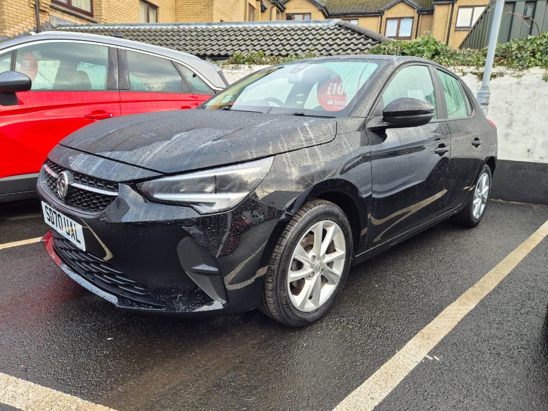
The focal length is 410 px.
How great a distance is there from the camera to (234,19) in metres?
20.4

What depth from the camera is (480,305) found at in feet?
8.83

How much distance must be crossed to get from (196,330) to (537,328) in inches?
79.5

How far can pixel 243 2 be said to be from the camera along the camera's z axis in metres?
21.3

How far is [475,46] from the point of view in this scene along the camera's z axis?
31.4 feet

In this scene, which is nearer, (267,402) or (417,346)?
(267,402)

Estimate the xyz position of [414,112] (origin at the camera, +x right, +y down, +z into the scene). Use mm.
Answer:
(860, -566, 2484)

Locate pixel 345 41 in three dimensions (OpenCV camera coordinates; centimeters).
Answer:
(181, -416, 1034)

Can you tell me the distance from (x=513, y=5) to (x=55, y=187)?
8.57m

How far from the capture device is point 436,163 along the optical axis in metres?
3.08

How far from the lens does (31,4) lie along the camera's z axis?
10.4 meters

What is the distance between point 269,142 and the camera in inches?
79.1

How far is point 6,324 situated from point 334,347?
5.89 feet

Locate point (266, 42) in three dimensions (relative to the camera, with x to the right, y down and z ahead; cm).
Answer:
(-20, -436, 1085)

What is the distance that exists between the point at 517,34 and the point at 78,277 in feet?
27.2

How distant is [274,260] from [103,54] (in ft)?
10.6

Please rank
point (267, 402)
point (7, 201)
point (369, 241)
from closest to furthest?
point (267, 402) → point (369, 241) → point (7, 201)

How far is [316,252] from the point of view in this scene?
224cm

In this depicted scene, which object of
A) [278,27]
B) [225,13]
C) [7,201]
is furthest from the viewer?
[225,13]

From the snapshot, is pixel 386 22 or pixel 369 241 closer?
pixel 369 241

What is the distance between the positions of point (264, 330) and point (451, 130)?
2267 millimetres

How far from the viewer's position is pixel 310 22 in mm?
11633
